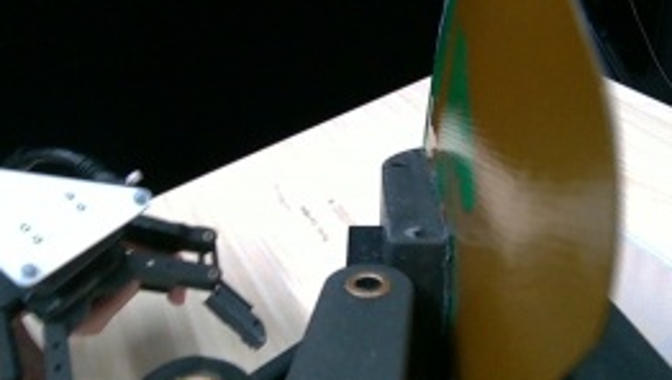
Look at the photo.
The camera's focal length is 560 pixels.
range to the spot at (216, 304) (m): 0.31
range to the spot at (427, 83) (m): 0.60
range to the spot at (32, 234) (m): 0.24
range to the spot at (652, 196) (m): 0.41
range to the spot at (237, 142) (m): 1.11
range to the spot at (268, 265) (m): 0.44
